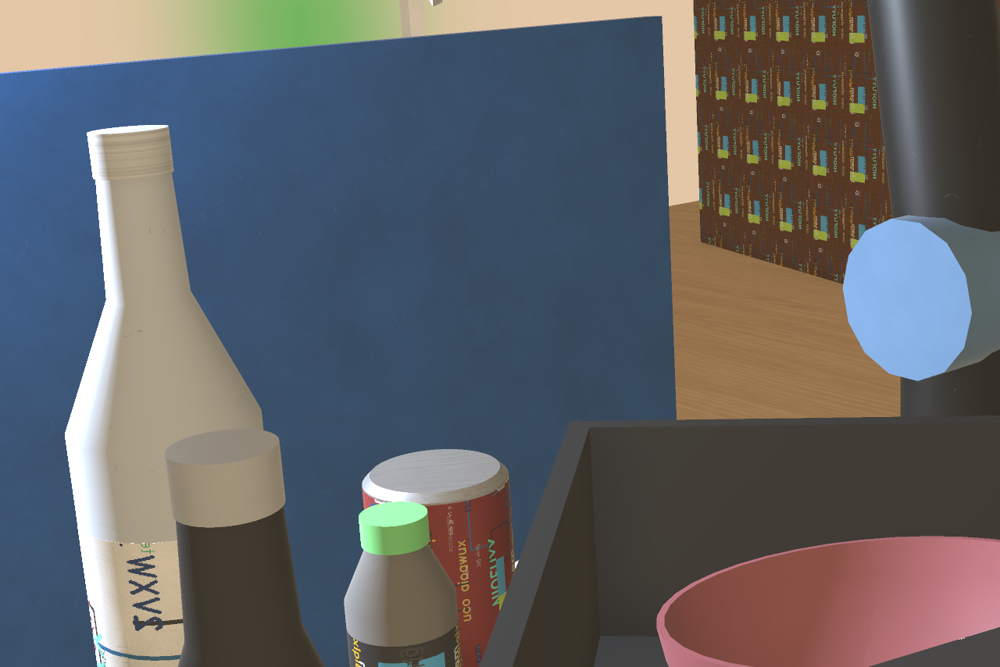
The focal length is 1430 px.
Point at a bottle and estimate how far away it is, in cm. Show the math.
Pixel: (142, 402)
Endpoints: (76, 395), (252, 395)
Size in pixels = 252 - 76 = 176 px
Actual size ≈ 6.6 cm
Depth = focal length × actual size / size in pixels = 1430 × 6.6 / 176 = 53.6 cm
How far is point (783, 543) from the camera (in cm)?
73.8
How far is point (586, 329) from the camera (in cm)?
119.1
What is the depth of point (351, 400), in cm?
106.7
